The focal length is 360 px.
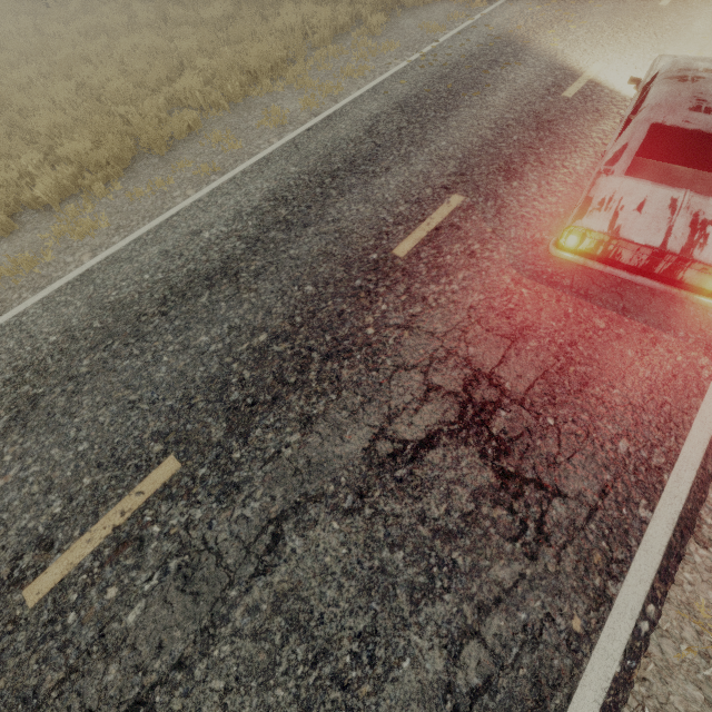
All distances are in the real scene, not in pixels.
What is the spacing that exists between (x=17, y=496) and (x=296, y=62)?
10369 mm

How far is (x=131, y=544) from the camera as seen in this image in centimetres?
310

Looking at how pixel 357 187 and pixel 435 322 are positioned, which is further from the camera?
pixel 357 187

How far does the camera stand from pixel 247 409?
368 centimetres

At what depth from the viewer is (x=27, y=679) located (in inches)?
105

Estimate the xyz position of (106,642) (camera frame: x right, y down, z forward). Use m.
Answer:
(-1.93, 2.22, 2.76)

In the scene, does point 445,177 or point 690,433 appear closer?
point 690,433

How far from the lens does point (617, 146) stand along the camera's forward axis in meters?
3.85

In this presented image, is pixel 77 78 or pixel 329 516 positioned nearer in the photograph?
pixel 329 516

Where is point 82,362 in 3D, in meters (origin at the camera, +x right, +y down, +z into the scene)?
(-3.24, 0.07, 4.22)

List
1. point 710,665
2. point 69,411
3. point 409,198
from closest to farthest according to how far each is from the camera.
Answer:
point 710,665 → point 69,411 → point 409,198

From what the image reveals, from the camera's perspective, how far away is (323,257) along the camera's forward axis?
4.77m

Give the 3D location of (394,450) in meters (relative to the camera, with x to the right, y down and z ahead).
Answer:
(0.36, 0.89, 3.37)

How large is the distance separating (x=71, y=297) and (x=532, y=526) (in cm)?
614

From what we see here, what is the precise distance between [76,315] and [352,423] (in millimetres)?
3997

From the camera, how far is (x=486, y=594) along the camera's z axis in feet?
9.11

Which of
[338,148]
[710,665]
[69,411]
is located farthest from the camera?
[338,148]

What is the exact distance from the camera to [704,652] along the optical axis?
8.67 feet

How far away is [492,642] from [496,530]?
77cm

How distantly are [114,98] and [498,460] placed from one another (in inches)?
410

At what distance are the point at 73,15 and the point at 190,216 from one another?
13000mm

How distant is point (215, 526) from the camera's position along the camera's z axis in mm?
3127

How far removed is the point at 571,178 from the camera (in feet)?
17.1
